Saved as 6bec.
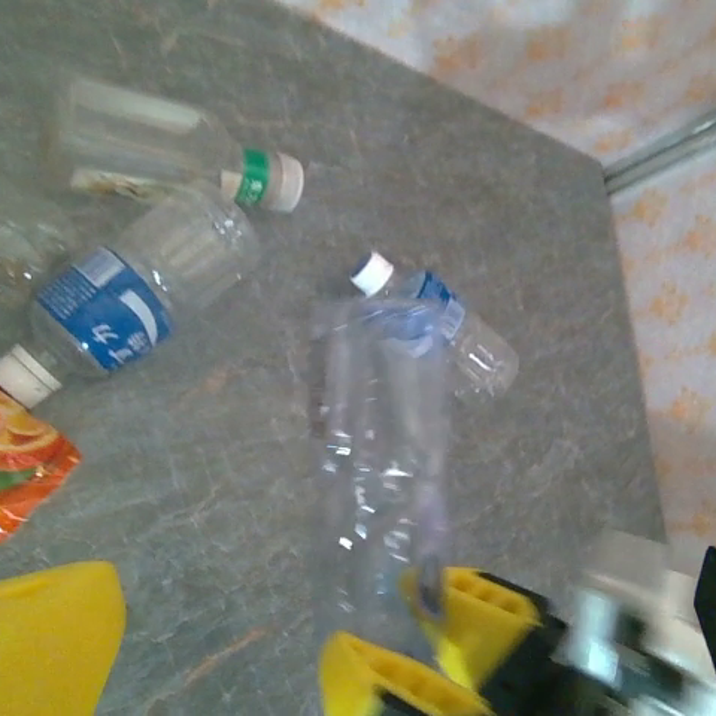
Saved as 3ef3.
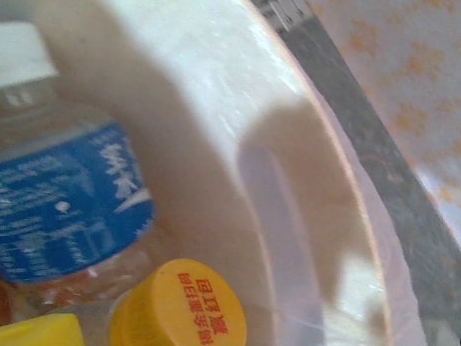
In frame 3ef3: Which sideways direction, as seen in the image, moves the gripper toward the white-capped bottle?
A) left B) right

A

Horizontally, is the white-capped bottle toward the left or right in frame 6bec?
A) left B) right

B

